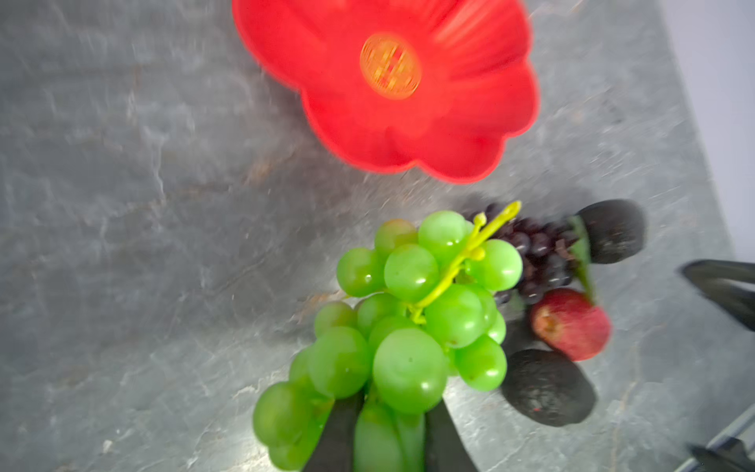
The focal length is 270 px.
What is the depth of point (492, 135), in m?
0.231
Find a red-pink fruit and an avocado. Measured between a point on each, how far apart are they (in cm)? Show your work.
Red-pink fruit: at (572, 325), depth ≈ 21.8 cm
Avocado: at (546, 387), depth ≈ 19.7 cm
Difference in the image plane ≈ 5.0 cm
Depth difference = 21.8 − 19.7 = 2.1 cm
Distance = √(difference in the image plane² + depth difference²) = √(5.0² + 2.1²) = 5.4 cm
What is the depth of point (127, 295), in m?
0.159
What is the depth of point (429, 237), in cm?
9.6
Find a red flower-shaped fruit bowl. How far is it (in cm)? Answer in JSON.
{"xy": [413, 76], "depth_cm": 25.9}
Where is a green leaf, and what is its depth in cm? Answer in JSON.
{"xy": [580, 248], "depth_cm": 20.4}
